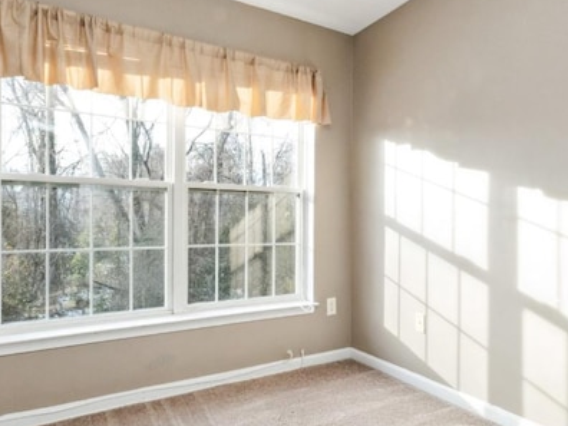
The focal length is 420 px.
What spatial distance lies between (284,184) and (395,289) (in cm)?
111

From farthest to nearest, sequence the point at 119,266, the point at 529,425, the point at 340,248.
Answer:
the point at 340,248, the point at 119,266, the point at 529,425

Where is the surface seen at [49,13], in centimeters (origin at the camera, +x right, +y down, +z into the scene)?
(-125, -106, 227)

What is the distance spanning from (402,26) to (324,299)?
207cm

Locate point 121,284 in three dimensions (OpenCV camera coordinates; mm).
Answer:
(-992, 439, 2577)

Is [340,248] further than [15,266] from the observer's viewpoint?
Yes

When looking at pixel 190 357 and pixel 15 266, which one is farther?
pixel 190 357

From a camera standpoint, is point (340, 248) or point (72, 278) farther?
point (340, 248)

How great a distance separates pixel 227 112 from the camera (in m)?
2.88

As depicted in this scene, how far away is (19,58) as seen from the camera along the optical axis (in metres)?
2.18

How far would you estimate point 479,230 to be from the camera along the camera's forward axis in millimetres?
2419

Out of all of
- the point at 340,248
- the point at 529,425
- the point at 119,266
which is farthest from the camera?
the point at 340,248

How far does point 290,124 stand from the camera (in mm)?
3210

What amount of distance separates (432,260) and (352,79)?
160cm

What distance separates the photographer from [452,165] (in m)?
2.59

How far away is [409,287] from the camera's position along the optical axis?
9.43ft

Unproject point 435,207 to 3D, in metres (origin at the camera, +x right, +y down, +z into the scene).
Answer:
(0.97, -0.04, 2.69)

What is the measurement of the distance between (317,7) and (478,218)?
186 cm

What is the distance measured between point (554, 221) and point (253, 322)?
1927 millimetres

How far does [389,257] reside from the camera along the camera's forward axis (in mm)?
3049

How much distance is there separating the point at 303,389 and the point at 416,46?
95.4 inches

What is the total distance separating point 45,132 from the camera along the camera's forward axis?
2.38 meters

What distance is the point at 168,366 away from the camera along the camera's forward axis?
2.65 metres
